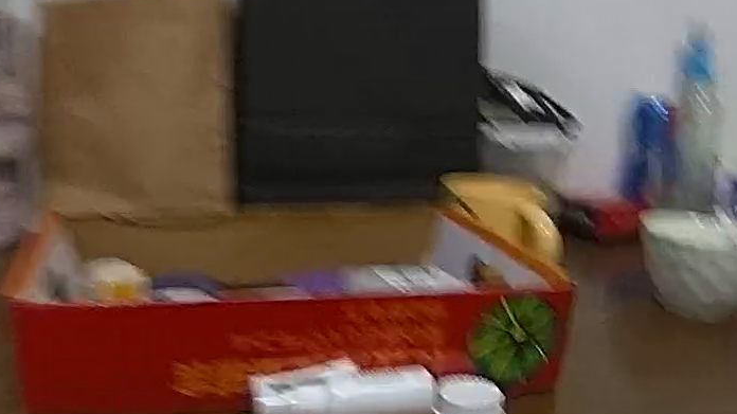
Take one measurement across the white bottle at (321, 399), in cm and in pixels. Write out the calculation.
Real size ≈ 10.1 cm
Endpoints: (252, 404), (434, 392)
Size in pixels = √((434 − 252)² + (404 − 392)²) = 182 px
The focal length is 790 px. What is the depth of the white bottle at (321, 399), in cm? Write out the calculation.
Depth = focal length × real size / size in pixels = 790 × 10.1 / 182 = 43.8 cm
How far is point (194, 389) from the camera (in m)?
0.43
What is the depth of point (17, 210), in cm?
82.3
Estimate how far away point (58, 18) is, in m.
0.81
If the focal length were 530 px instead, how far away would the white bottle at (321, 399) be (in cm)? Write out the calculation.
Depth = focal length × real size / size in pixels = 530 × 10.1 / 182 = 29.4 cm
